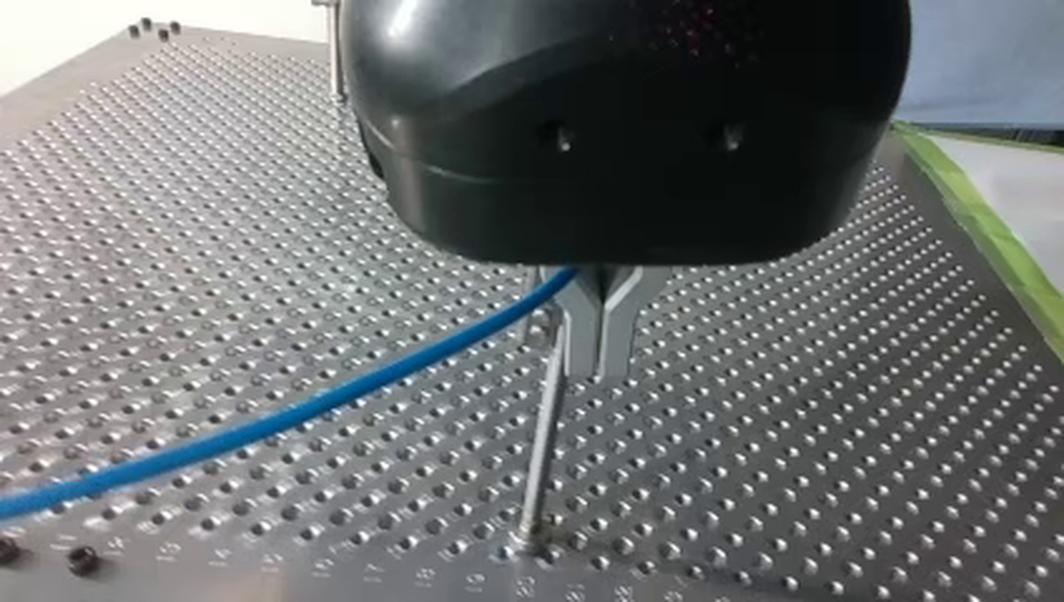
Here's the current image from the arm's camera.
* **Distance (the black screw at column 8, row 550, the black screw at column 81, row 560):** 1.1 in
